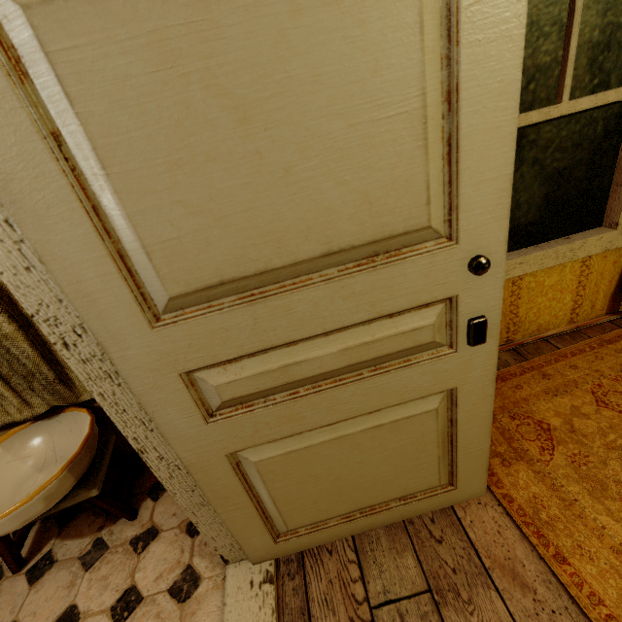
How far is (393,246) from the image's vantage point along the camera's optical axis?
815 mm

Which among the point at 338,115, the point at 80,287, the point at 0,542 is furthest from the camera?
the point at 0,542

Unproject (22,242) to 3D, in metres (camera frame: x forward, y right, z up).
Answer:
(0.69, -0.64, 0.15)

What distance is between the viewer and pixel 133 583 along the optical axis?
1.48 meters

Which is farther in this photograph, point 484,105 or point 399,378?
point 399,378

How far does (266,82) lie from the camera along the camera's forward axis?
1.98 feet

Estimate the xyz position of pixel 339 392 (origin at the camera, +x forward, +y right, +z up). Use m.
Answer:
(1.00, 0.09, -0.26)

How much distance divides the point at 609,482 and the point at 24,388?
291cm

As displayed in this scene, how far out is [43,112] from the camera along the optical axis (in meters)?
0.59

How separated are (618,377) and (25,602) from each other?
3.37 metres

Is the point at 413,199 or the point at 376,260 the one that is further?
the point at 376,260

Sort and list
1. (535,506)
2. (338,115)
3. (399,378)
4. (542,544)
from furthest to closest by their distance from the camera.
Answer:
(535,506)
(542,544)
(399,378)
(338,115)

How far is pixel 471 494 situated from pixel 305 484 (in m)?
0.80

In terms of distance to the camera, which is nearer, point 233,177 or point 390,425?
point 233,177

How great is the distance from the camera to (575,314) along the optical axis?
85.4 inches

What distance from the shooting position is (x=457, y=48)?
63cm

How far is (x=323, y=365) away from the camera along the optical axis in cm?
94

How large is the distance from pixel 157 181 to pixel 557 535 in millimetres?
1880

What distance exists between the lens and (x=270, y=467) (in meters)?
1.12

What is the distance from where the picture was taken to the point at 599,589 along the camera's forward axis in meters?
1.11

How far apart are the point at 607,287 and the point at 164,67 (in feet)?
9.04

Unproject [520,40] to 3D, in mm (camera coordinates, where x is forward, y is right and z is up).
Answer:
(635, 428, 553)

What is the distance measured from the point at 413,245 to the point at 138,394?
872 mm
